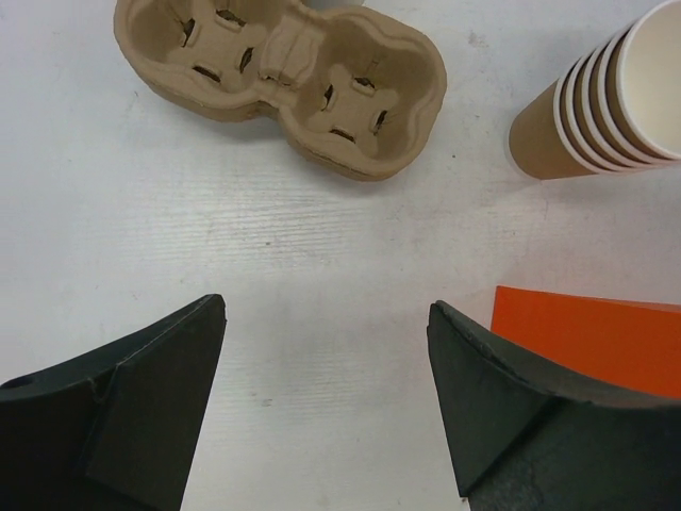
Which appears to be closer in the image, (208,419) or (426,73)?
(426,73)

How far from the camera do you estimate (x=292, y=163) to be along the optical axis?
34.5cm

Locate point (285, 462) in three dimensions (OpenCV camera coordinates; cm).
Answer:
(-4.4, 16.7, 34.5)

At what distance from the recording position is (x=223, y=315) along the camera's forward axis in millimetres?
151

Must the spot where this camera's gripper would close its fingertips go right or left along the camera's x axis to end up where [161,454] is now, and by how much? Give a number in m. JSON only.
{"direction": "left", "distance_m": 0.037}

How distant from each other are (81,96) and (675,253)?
21.02 inches

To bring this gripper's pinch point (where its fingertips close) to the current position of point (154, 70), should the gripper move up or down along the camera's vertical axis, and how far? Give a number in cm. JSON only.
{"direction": "up", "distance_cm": 13.5}

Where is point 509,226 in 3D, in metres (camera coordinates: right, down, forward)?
(0.150, -0.030, 0.366)

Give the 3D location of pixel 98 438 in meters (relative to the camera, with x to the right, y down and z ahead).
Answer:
(-0.042, 0.031, 0.073)

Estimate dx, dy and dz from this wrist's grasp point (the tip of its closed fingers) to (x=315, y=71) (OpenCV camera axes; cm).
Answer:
(-1.0, -14.5, 13.3)

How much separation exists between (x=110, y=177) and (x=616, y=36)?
35.6 cm

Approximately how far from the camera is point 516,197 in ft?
1.20

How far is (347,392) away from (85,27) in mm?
361

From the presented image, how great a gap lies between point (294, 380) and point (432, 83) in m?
0.25

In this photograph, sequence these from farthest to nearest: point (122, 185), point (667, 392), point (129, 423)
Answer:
point (122, 185) > point (667, 392) > point (129, 423)

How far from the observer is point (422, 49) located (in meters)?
0.28

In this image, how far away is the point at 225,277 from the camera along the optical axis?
0.34m

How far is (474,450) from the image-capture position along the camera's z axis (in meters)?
0.10

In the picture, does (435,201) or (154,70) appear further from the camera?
(435,201)

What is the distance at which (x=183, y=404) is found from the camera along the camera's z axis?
11.2cm

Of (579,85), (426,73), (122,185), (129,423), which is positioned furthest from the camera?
(122,185)

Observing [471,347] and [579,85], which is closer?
[471,347]

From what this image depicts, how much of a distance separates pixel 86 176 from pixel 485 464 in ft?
1.14

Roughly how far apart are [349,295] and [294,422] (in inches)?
4.50

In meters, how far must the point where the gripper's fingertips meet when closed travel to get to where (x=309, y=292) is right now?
0.20

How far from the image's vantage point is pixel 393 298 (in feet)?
1.16

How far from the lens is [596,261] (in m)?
0.38
